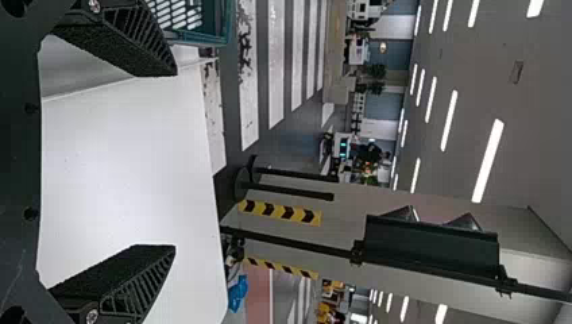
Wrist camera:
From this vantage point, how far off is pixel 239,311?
Around 3102 mm.
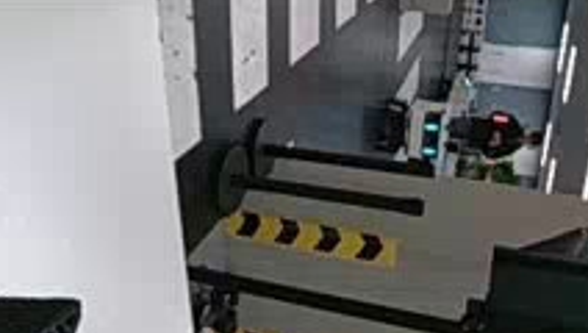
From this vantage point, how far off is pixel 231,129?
Around 2747 mm.
